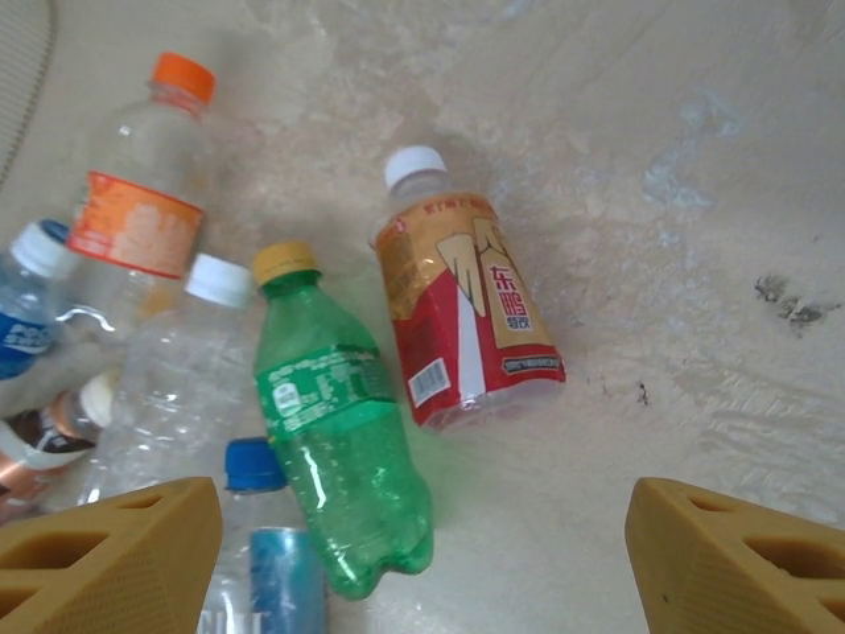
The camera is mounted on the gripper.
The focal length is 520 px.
width of the green bottle at (341,443), in centimetres? Reply in plain English.
Width-wise, the green bottle at (341,443) comes in at 6cm.
Where along the depth axis is the red-labelled bottle at (469,311), counting from the camera, in centimetres? Reply in plain English.
From the lens, the red-labelled bottle at (469,311) is about 20cm away.
Estimate how far from the lens the green bottle at (341,443) is. Report lengths in centimetres. Reply in plain English.
In this image, the depth of the green bottle at (341,443) is roughly 22cm.
I'm curious how long the green bottle at (341,443) is. Report lengths in centimetres. Reply in plain English.
Based on the photo, the length of the green bottle at (341,443) is estimated at 15cm.
